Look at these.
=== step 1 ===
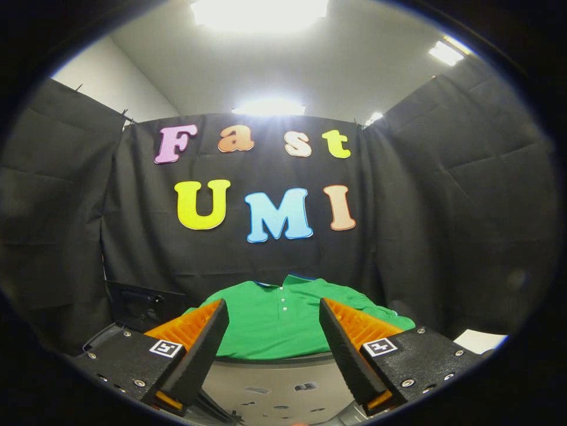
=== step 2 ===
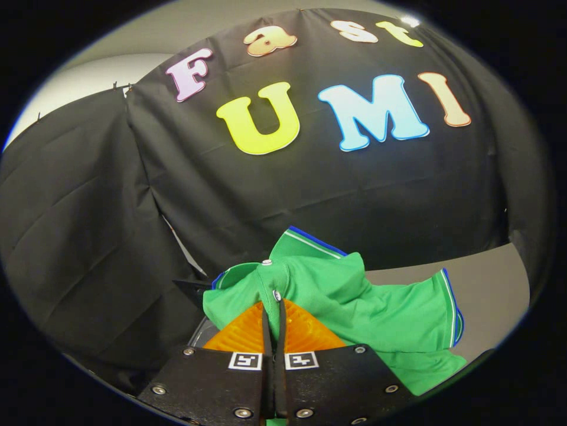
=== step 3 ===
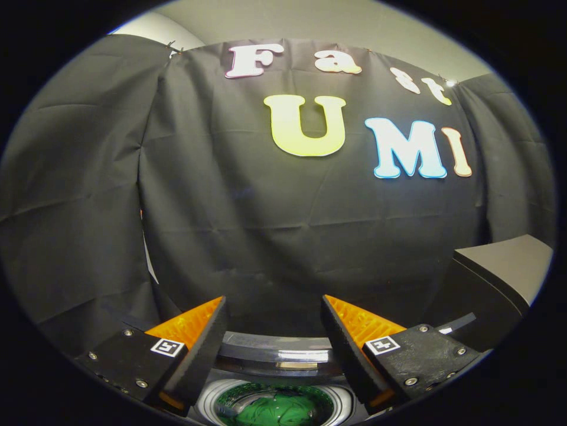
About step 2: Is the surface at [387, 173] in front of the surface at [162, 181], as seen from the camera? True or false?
true
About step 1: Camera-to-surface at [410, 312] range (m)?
Maybe 0.707 m.
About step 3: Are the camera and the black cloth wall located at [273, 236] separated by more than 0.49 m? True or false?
true
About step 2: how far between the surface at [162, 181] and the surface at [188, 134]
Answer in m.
Straight line: 0.278 m.
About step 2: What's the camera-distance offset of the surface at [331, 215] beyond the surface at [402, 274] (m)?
Roughly 0.362 m.
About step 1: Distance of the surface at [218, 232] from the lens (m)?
About 0.980 m from the camera.
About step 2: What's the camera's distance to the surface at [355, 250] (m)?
The camera is 0.845 m from the surface at [355, 250].
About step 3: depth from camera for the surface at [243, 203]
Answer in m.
Estimated at 0.643 m.
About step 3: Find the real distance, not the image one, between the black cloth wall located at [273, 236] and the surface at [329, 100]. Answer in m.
About 0.658 m, straight-line.
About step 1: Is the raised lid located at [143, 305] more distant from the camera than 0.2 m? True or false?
true
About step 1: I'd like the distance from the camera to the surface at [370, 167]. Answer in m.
It's roughly 1.123 m from the lens.
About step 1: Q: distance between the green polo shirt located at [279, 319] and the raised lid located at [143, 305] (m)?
Around 0.432 m.
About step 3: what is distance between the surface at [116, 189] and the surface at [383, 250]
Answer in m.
Just about 0.990 m.
